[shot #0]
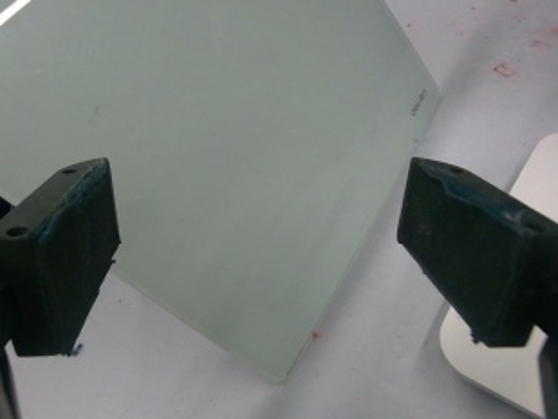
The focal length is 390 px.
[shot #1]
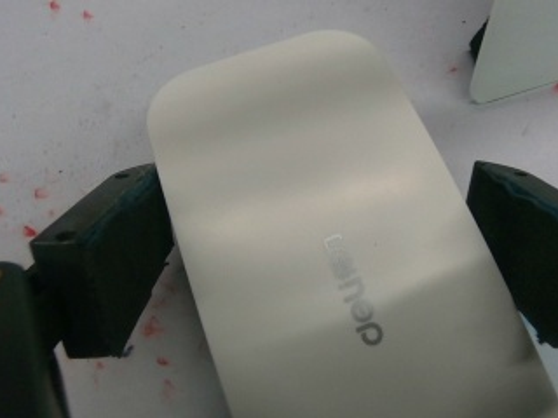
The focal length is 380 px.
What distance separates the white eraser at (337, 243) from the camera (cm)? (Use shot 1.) 7.7 centimeters
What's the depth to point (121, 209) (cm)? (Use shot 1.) 7.4 centimeters
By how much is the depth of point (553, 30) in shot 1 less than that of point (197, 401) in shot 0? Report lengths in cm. 10.9 centimeters
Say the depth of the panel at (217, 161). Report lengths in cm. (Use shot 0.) 17.3 centimeters
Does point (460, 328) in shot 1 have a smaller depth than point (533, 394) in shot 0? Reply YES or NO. YES
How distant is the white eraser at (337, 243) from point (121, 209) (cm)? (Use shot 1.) 4.3 centimeters
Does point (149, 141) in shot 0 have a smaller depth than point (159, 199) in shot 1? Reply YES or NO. NO
